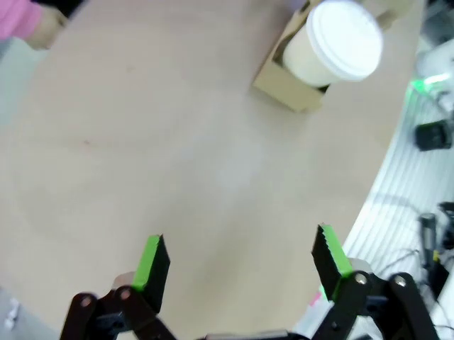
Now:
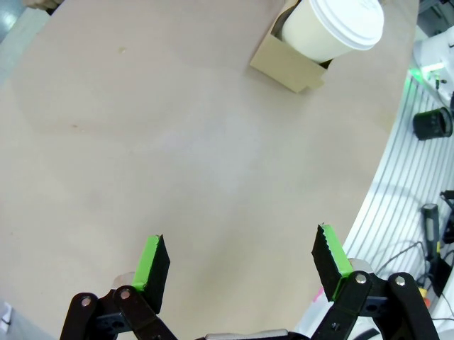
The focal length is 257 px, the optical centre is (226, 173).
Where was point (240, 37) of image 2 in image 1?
[244, 57]
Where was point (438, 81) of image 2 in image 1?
[439, 93]
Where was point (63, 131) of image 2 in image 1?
[78, 145]
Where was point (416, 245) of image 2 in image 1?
[413, 253]
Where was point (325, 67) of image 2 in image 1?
[324, 91]
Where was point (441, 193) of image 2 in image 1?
[439, 204]
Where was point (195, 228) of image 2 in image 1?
[200, 237]
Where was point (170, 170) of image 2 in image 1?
[178, 184]
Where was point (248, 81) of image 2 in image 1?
[251, 100]
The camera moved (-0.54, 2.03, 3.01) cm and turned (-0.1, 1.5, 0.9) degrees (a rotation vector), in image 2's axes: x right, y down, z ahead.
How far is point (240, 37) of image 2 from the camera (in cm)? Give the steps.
In image 1: (244, 57)
Lens distortion: too large to triangulate
Depth by eye ≈ 35.3 cm
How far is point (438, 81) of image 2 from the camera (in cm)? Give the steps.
In image 1: (439, 93)
Lens distortion: too large to triangulate
Depth by eye ≈ 57.5 cm
